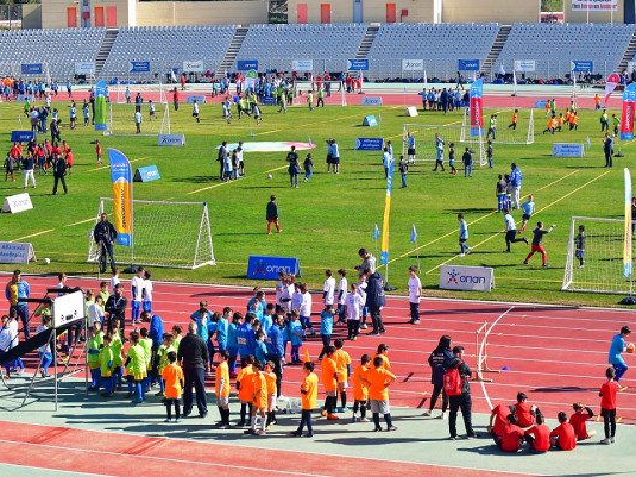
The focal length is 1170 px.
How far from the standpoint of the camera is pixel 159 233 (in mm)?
39133

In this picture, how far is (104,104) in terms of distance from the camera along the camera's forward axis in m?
63.0

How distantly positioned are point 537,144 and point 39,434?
42832mm

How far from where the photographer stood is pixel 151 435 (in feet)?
66.9

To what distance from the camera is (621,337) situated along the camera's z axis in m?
22.4

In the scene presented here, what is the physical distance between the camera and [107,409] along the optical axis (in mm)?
21810

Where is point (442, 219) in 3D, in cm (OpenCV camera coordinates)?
(434, -66, 4080)

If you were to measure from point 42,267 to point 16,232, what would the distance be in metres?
5.16

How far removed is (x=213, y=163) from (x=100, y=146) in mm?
5354

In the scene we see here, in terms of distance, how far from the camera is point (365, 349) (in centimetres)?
2586

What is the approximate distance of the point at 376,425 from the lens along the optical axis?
67.3 ft

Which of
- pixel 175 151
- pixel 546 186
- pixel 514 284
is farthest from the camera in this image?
pixel 175 151

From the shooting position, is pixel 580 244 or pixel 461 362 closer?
pixel 461 362

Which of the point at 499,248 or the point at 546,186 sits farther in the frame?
the point at 546,186

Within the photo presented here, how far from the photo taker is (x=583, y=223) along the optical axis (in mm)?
39479

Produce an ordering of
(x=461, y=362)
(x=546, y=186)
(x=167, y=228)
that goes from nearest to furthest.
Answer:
(x=461, y=362)
(x=167, y=228)
(x=546, y=186)

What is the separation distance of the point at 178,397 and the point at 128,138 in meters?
43.4

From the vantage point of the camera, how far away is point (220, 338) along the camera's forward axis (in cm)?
2316

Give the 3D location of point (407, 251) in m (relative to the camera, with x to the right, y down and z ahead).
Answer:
(2.75, 0.40, 36.17)

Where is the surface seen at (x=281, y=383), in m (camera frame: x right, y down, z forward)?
(-0.73, 2.85, 23.08)

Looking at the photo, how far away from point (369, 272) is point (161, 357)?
23.5 feet

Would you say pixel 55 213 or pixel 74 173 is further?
pixel 74 173

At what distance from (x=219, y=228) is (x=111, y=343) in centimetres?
1765
